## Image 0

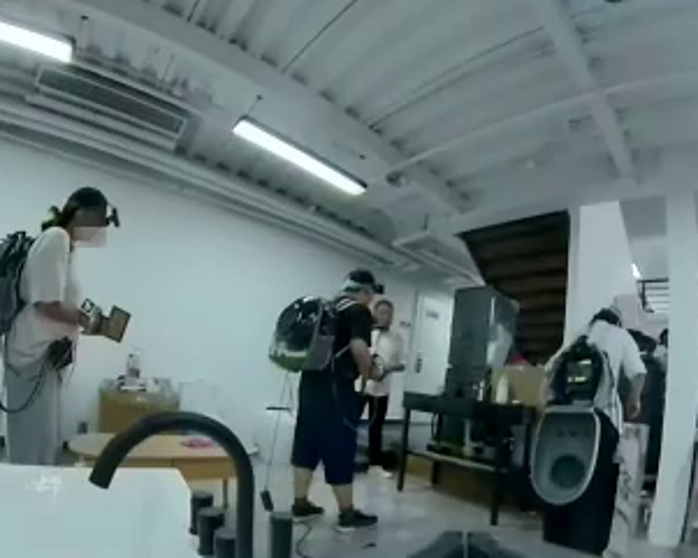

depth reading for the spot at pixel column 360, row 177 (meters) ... 3.38
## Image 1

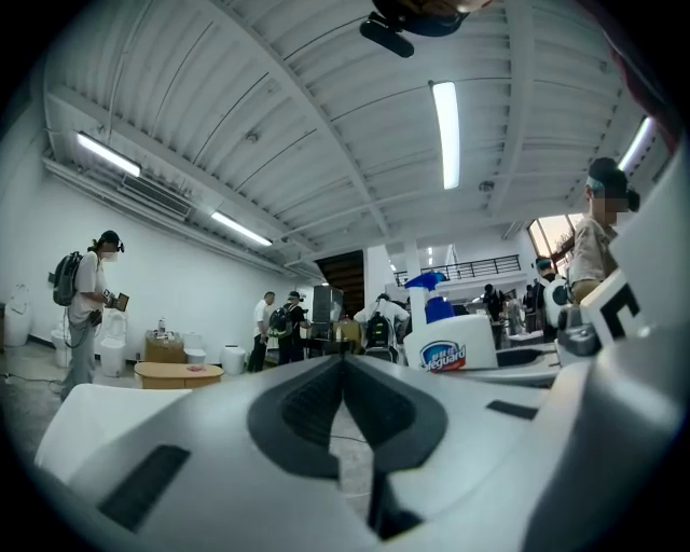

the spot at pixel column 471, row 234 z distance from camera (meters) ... 3.97
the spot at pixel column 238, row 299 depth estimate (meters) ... 3.29
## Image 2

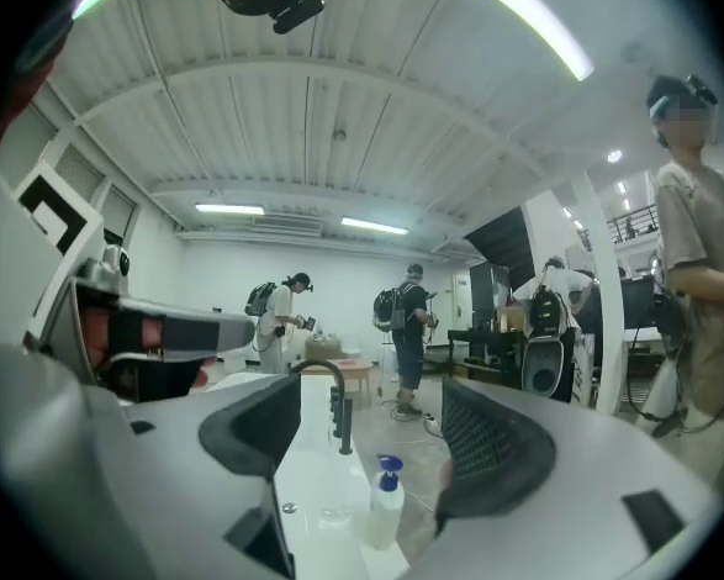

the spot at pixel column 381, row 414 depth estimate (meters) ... 1.70
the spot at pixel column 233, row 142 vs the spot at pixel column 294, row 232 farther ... spot at pixel column 294, row 232
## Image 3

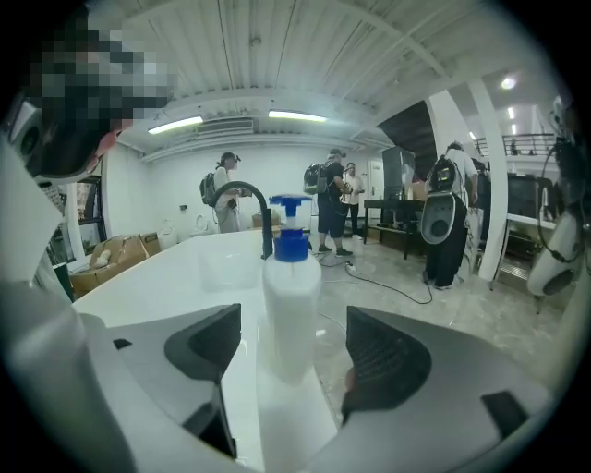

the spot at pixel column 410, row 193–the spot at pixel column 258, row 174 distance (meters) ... 3.27
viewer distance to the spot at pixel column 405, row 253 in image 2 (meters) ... 3.99
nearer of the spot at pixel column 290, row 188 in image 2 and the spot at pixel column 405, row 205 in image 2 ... spot at pixel column 290, row 188 in image 2
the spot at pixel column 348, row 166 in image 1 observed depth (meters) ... 1.54
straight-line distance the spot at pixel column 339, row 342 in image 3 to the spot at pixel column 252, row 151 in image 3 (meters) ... 3.91
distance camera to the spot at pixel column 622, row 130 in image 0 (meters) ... 1.99
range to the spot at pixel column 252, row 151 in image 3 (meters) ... 3.12
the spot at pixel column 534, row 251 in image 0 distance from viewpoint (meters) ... 3.35
